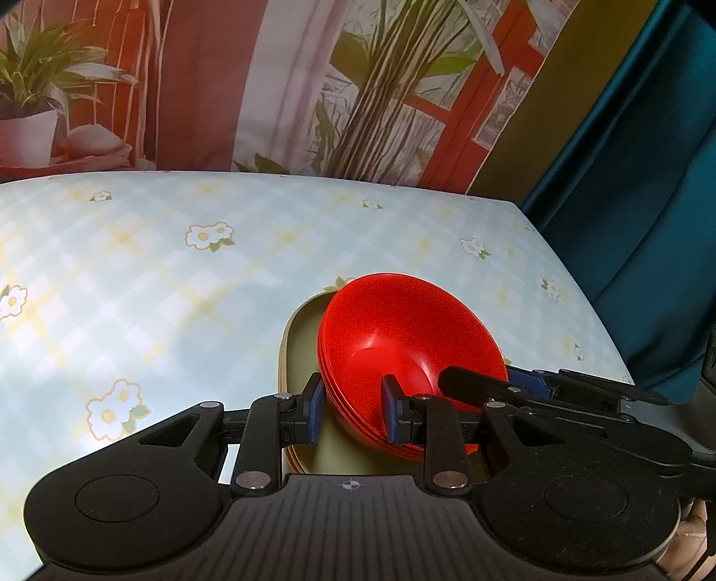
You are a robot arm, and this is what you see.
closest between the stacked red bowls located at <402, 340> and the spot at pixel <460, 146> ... stacked red bowls located at <402, 340>
